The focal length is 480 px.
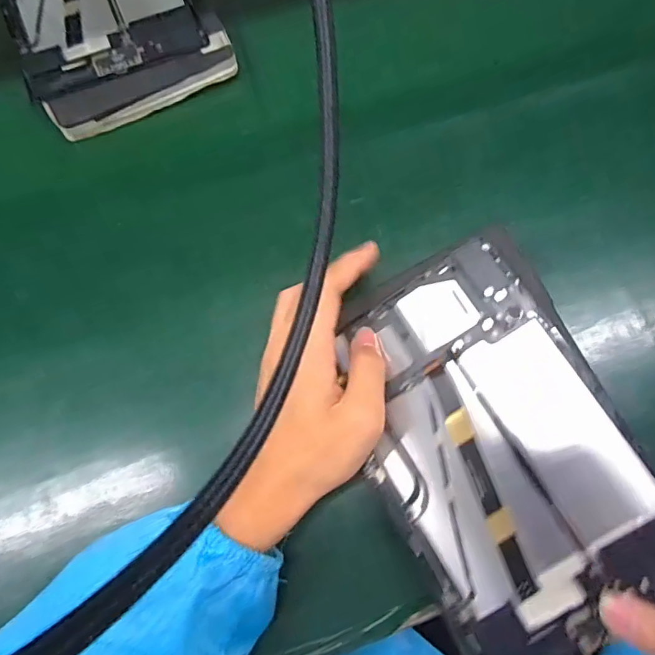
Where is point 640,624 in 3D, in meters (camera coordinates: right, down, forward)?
(0.169, 0.160, 0.244)

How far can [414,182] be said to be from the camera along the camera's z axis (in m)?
0.396

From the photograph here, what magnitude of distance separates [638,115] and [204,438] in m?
0.449

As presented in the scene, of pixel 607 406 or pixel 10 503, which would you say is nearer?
pixel 607 406

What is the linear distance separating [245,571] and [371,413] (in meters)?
0.113

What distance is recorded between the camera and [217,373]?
1.211ft

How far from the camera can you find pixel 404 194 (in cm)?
39.1

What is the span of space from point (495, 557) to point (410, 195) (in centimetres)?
27.2

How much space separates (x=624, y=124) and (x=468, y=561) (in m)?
0.381

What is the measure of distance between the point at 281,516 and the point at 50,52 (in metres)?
0.418

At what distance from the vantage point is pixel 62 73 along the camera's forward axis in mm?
415

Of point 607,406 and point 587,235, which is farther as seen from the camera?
point 587,235

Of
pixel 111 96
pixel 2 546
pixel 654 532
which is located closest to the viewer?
pixel 654 532

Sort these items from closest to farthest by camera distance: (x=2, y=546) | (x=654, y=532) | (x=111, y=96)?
(x=654, y=532)
(x=2, y=546)
(x=111, y=96)

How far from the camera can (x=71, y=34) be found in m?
0.432

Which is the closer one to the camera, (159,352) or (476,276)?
(476,276)

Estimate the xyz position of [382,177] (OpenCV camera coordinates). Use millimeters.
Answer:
(47, -123, 393)

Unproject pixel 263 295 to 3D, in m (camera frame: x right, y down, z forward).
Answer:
(-0.048, -0.025, 0.385)

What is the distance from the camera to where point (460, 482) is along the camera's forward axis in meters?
0.302

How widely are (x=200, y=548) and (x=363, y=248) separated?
20.0 centimetres

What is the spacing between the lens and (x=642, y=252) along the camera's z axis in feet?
1.237

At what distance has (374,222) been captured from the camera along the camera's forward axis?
384mm

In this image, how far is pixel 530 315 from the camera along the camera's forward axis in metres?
0.298
